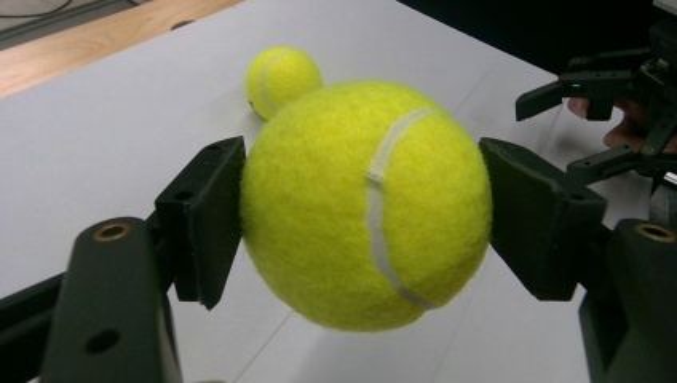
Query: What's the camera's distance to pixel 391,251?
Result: About 79 mm
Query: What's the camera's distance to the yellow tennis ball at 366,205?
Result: About 77 mm
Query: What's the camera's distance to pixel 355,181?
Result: About 77 mm
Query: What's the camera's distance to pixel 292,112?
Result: About 88 mm
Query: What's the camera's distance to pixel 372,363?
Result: About 207 mm
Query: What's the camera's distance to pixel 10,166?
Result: About 251 mm
